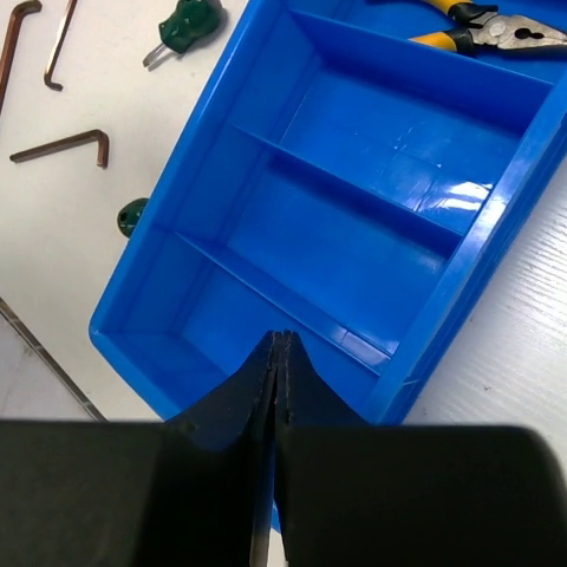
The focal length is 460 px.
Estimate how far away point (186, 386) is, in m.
0.30
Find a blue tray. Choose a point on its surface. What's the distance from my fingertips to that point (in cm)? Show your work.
Where the fingertips would meet: at (282, 342), depth ≈ 14.9 cm
Blue tray: at (392, 182), depth ≈ 30.9 cm
Forward = object depth − fingertip depth = 30.9 − 14.9 = 16.0 cm
Right of the fingertips ≈ 6.7 cm
Down from the fingertips ≈ -8.9 cm
Total distance = √(forward² + right² + down²) = √(16.0² + 6.7² + (-8.9)²) = 19.5 cm
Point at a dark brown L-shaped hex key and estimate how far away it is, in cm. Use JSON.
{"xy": [88, 136], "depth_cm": 46.9}
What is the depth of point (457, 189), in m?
0.29
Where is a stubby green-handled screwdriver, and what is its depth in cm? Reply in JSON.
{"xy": [196, 18], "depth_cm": 38.8}
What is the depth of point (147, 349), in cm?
32.5
